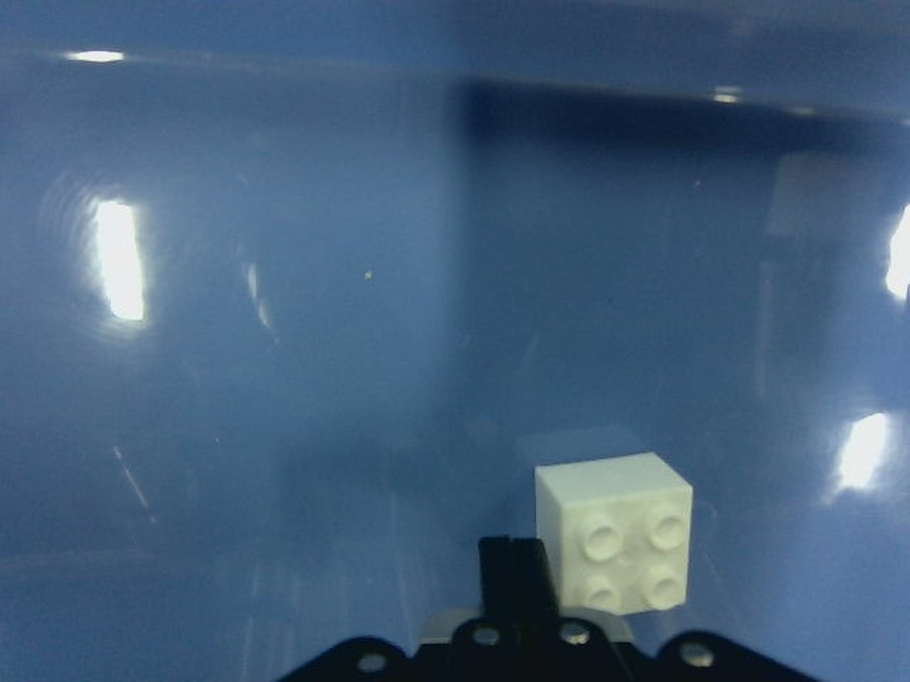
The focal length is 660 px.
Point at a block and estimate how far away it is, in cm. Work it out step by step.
Position in the image: (614, 517)
Edges: (608, 459), (627, 613)
Span in the image = √((627 - 608)² + (613 - 459)²) = 155 px
Actual span ≈ 3.6 cm
Distance = focal length · actual span / span in the image = 660 · 3.6 / 155 = 15.3 cm
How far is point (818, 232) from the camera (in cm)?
16.4
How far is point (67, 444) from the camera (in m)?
0.142
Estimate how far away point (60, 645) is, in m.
0.154
